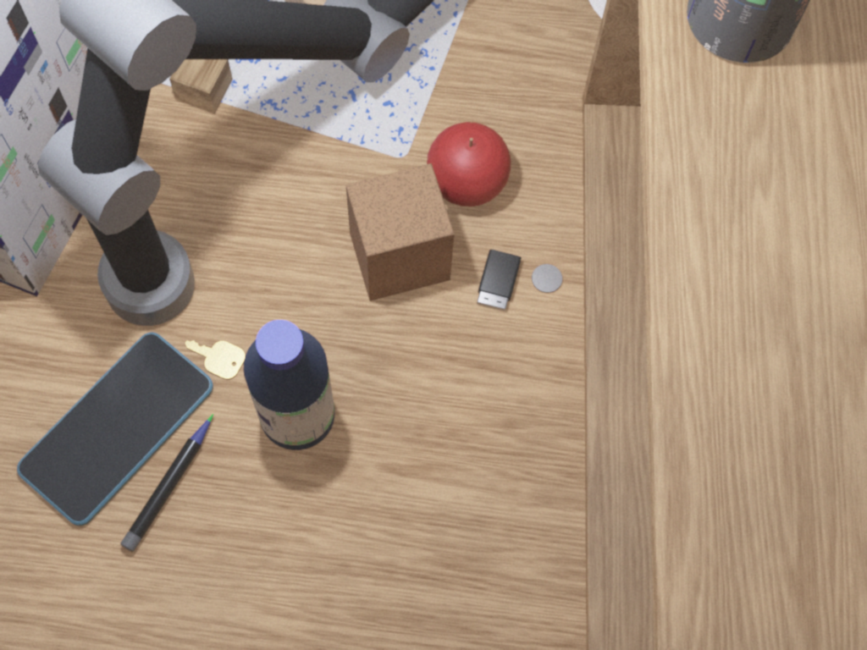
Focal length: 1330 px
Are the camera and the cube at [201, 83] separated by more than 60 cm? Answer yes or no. Yes
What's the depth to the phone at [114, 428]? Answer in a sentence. From the lens, the phone at [114, 428] is about 98.7 cm away.
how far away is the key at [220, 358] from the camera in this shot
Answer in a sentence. From the viewpoint of this photo, the key at [220, 358] is 101.4 cm away.
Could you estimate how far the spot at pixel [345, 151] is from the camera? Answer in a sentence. Along the camera's viewing axis, the spot at pixel [345, 151] is 108.2 cm out.
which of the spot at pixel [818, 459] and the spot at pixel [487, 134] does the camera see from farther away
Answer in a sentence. In terms of distance to the camera, between the spot at pixel [818, 459] and the spot at pixel [487, 134] the larger belongs to the spot at pixel [487, 134].
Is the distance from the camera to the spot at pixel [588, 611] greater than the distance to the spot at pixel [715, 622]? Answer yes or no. Yes
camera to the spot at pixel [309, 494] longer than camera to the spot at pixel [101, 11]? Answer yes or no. Yes
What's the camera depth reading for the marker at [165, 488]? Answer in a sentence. The camera sees the marker at [165, 488] at a depth of 96.8 cm.
